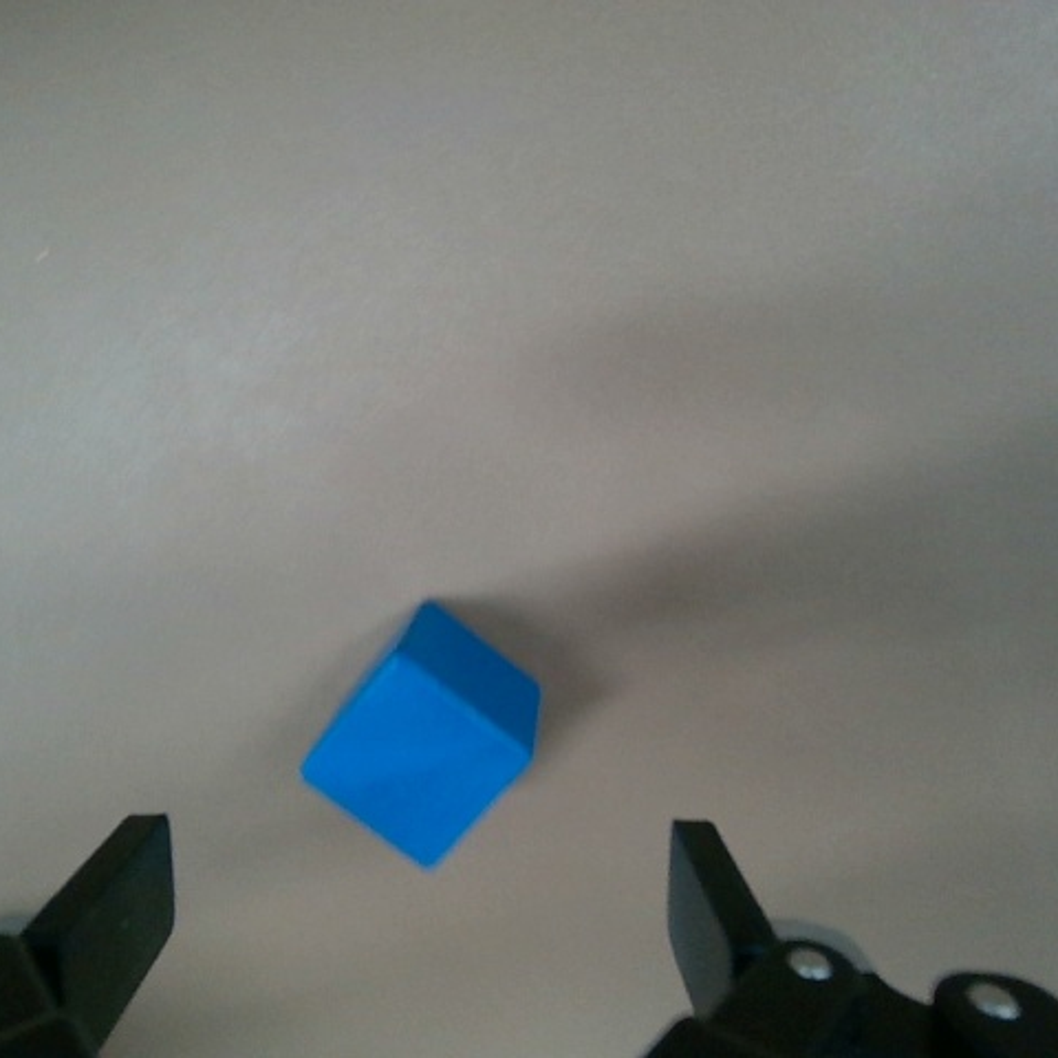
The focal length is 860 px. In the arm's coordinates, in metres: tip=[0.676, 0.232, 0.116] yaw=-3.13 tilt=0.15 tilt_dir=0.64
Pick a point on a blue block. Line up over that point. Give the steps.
Blue block: at (433, 732)
Going straight down, the gripper lands at: (477, 691)
Gap right in the picture ≈ -0.011 m
Gap up in the picture ≈ -0.010 m
Picture right, in the arm's axes = (cos(yaw), sin(yaw)) = (cos(-3.13), sin(-3.13)) = (-1.000, -0.012)
Picture up, in the arm's axes = (-sin(yaw), cos(yaw)) = (0.012, -1.000)
Move = gap right × picture right + gap up × picture up = -0.011 × (-1.000, -0.012) + (-0.010) × (0.012, -1.000) = (0.011, 0.010) m
New position = tip + move = (0.676, 0.232) + (0.011, 0.010) = (0.687, 0.242) m
Distance to move = √(0.011² + 0.010²) = 0.015 m
Already lined up (within 0.02 m)? 0.015 < 0.02, so yes
